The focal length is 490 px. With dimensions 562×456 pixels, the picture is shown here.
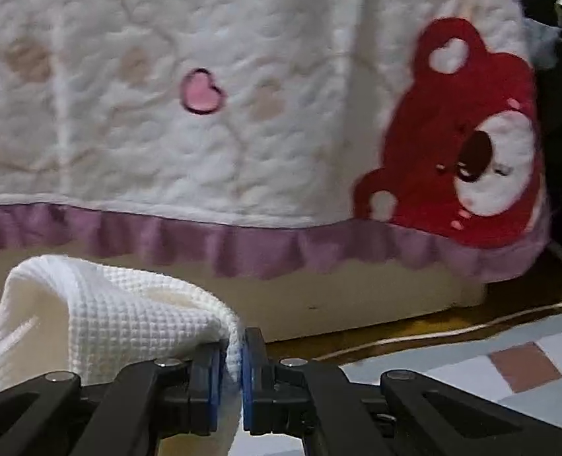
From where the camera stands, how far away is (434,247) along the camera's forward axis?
51.6 cm

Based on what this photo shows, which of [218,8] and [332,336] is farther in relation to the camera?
[332,336]

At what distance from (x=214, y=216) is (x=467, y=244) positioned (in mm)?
278

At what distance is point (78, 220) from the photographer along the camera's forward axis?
0.426 m

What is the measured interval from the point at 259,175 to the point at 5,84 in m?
0.241

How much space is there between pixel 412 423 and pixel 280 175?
1.205 feet

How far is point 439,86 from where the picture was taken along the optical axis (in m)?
0.460

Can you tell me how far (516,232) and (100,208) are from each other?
0.445m

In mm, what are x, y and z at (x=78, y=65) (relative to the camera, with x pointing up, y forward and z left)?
(140, 375, 170)

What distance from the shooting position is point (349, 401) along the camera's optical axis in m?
0.084

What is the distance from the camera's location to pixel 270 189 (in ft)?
1.433

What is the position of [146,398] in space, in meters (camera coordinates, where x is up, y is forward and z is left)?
(-0.030, 0.081, 0.023)

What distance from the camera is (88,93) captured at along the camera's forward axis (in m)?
0.387

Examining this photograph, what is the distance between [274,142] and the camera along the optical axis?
0.426 metres

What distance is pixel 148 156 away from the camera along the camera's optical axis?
41.8cm

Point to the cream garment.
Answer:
(99, 326)
